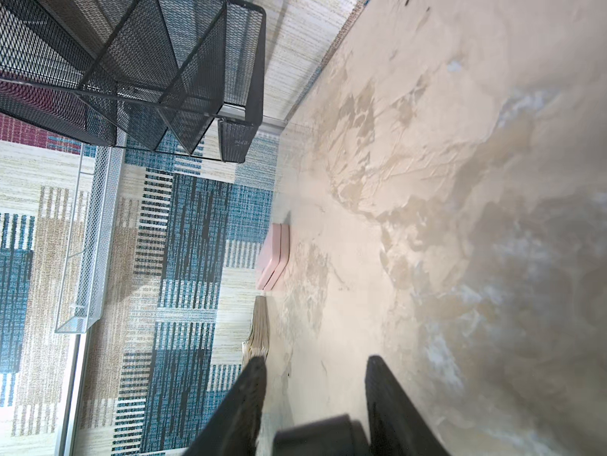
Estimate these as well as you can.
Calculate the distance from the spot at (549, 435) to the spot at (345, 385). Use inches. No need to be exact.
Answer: Around 5 inches, point to point.
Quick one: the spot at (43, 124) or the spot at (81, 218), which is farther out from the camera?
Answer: The spot at (81, 218).
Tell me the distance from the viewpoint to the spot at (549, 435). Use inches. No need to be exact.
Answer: It's about 3 inches away.
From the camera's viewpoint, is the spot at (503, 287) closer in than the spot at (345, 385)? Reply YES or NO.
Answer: YES
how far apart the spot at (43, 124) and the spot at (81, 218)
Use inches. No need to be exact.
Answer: It comes to 12 inches.
